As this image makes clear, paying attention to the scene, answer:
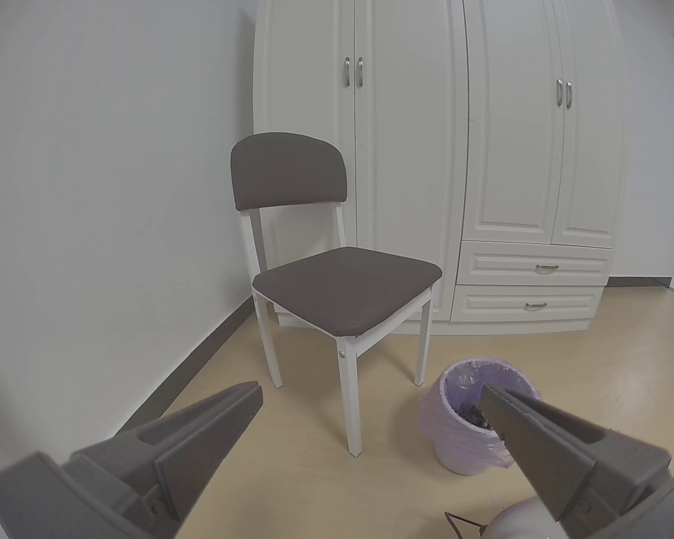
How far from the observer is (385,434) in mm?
602

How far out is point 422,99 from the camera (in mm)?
691

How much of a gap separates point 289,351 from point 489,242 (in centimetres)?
92.5

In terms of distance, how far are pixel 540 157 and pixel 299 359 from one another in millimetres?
1224

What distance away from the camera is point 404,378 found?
80.4cm

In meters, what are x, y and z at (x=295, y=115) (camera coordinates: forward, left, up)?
(0.802, 0.166, 0.562)

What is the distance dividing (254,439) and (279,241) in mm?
716

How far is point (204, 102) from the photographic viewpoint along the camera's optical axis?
0.816 m

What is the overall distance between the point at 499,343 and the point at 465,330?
169 mm

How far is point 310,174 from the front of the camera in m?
0.697

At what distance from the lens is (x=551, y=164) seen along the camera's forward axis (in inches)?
25.52

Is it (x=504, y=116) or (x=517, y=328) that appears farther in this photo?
(x=517, y=328)

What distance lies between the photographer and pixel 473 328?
96.4cm

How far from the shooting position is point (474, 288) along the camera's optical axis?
0.891m

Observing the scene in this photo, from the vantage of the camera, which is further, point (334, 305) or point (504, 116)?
point (504, 116)

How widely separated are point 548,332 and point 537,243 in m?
0.488

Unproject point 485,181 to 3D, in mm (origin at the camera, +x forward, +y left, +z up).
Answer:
(740, -526, 322)

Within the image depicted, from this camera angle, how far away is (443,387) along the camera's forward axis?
0.471m

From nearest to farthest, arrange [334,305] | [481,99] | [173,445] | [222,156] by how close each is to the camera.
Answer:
[173,445], [334,305], [481,99], [222,156]

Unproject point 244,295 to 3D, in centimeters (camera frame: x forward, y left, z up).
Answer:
(124.4, 48.6, -13.6)

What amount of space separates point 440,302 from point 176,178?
1.128 m

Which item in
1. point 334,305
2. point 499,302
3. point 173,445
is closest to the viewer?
point 173,445

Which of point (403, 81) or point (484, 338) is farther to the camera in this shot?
point (484, 338)
